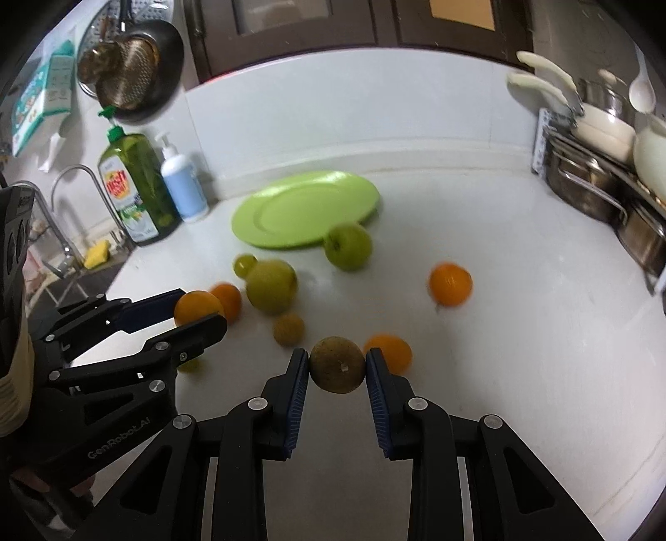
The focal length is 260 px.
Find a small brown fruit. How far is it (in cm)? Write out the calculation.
Position in the image: (289, 328)
Edges: (273, 336), (304, 324)
Size in the image = √((304 - 273)² + (336 - 324)²) = 33 px
Actual size ≈ 2.8 cm
Distance from the camera = focal length × actual size / size in the image = 260 × 2.8 / 33 = 22.1 cm
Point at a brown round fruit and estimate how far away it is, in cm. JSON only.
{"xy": [337, 364], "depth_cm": 11.0}
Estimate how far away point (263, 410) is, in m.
0.072
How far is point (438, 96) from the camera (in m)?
0.348
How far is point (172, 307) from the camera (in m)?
0.149
